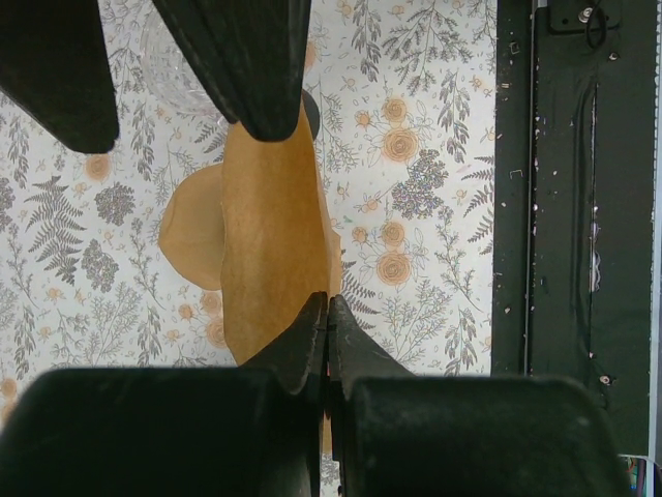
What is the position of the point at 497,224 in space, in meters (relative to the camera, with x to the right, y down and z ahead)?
(0.190, -0.033, 0.465)

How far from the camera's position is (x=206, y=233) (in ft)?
1.211

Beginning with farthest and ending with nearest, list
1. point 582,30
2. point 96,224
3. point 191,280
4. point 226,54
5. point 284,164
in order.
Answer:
point 96,224 > point 582,30 > point 191,280 > point 284,164 > point 226,54

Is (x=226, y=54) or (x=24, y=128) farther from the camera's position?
(x=24, y=128)

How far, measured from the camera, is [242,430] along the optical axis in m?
0.031

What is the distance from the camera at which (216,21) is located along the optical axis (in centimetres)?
6.1

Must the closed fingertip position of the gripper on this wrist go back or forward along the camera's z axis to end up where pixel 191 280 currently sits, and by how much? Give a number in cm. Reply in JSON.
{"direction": "forward", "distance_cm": 18.6}

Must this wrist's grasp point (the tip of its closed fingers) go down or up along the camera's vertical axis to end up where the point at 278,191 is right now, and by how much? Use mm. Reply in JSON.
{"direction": "up", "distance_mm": 41}

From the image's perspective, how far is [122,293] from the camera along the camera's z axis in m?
0.550

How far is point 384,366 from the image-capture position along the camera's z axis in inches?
3.26

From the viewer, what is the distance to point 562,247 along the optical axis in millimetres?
448

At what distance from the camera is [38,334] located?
0.575 metres

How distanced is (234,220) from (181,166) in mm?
426

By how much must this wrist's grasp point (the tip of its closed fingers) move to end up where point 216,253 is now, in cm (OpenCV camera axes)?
(-10.2, -1.9, 21.3)

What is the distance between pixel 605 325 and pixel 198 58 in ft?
1.652

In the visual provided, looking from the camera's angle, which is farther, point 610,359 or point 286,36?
point 610,359

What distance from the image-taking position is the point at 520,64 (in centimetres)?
45.8

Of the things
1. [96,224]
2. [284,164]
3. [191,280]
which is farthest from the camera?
[96,224]

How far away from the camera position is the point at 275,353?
89 millimetres

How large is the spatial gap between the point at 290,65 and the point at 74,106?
0.068 metres

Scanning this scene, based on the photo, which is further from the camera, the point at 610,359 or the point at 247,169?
the point at 610,359

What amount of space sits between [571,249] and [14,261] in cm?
74.2

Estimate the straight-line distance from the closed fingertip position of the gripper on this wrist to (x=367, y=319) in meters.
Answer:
0.348

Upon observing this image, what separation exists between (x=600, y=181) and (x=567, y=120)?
0.077 m

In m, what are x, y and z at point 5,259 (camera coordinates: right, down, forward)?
(-0.479, 0.010, 0.584)

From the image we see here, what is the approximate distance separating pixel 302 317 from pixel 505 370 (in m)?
0.421

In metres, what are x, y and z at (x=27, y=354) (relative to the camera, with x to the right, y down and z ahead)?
(-0.443, 0.149, 0.579)
